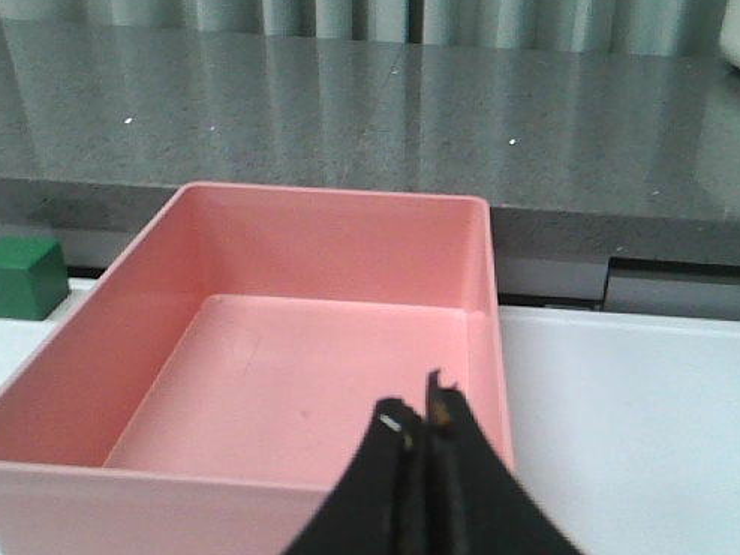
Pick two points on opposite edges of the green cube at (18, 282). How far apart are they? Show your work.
True size ≈ 6.5 cm
Edges: (18, 237), (18, 317)
Size in pixels = 317 - 237 = 80 px
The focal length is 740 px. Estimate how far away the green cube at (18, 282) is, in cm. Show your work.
Depth = focal length * true size / size in pixels = 740 * 6.5 / 80 = 60.1 cm
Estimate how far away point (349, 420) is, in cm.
48.7
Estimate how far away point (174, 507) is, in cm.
31.0
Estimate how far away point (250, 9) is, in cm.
121.3
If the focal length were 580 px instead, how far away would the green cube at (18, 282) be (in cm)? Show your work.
Depth = focal length * true size / size in pixels = 580 * 6.5 / 80 = 47.1 cm
